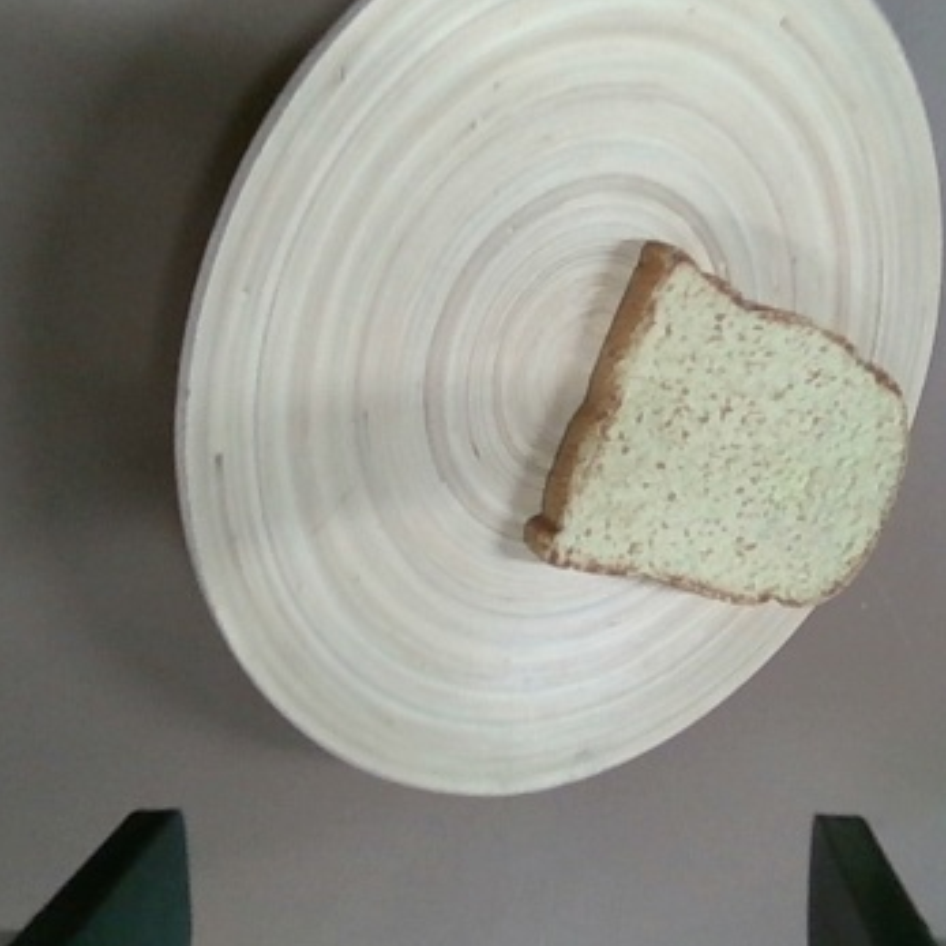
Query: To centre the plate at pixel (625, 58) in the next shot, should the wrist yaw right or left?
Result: right
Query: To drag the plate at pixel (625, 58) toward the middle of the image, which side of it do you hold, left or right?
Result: left
